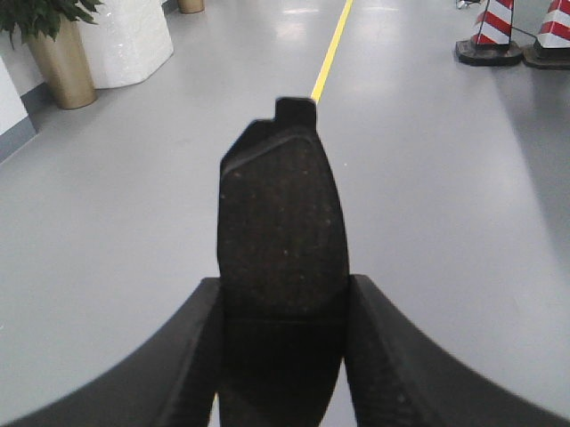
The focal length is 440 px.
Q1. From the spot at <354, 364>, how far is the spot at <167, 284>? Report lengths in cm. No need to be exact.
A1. approximately 146 cm

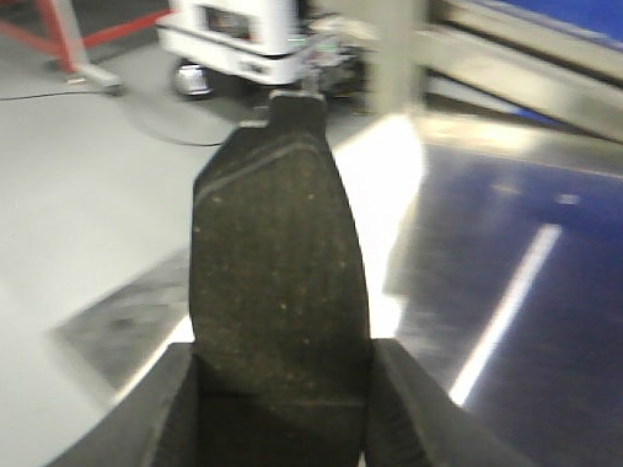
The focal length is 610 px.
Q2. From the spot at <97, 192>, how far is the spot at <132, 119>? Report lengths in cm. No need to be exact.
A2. approximately 56 cm

